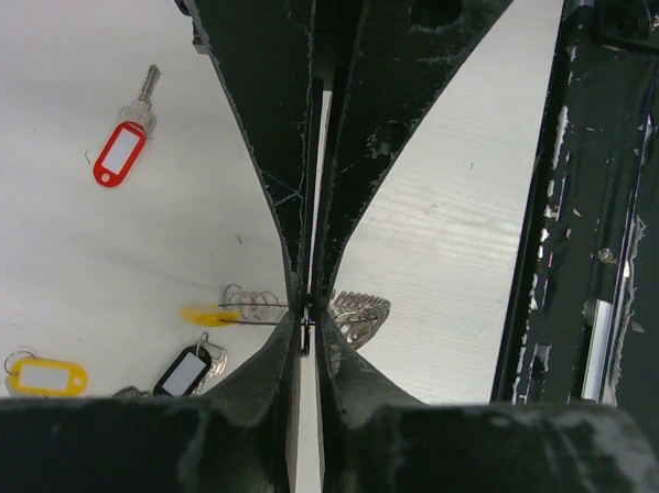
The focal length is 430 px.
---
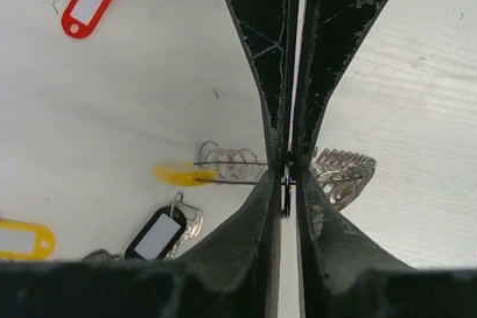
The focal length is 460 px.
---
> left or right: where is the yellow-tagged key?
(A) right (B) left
(B) left
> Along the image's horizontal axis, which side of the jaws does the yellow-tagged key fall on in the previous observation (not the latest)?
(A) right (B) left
(B) left
